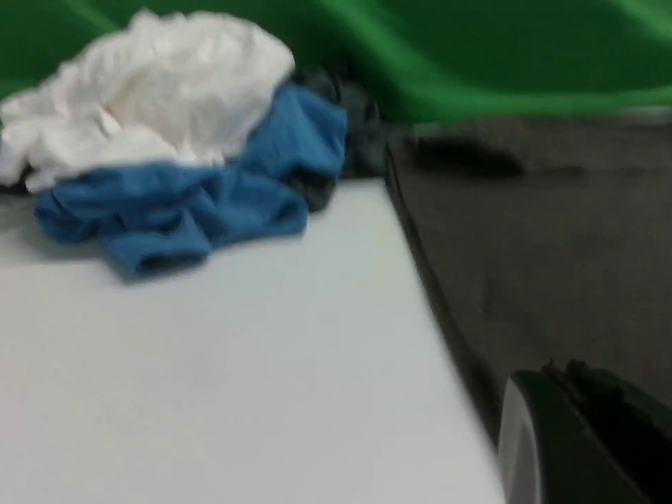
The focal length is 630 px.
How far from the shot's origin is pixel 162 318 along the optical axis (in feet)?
1.288

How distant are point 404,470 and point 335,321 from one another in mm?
115

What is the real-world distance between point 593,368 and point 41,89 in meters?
0.456

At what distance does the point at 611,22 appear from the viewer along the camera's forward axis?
25.46 inches

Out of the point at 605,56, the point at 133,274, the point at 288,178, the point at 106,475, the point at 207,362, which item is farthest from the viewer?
the point at 605,56

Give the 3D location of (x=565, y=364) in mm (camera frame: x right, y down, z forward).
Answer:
(128, 63, 356)

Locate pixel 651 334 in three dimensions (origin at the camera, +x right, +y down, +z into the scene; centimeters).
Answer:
(18.5, 4.8, 37.8)

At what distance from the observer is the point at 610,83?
0.677m

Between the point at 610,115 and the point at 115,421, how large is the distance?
567 mm

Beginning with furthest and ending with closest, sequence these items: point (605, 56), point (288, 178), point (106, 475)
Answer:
point (605, 56)
point (288, 178)
point (106, 475)

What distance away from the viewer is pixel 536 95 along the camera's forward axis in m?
0.671

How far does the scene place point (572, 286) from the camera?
1.372 feet

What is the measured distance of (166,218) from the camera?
0.446 m

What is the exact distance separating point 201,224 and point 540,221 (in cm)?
25.5

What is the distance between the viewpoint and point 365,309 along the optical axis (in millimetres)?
401

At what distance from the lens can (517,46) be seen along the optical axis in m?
0.643

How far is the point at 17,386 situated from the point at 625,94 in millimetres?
638

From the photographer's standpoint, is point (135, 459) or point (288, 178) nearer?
point (135, 459)

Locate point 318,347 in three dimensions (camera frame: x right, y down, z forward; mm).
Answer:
(-10, 56, 370)

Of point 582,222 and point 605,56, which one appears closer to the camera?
point 582,222

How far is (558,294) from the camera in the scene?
0.411 meters

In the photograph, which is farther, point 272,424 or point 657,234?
point 657,234

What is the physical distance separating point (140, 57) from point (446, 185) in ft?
0.884
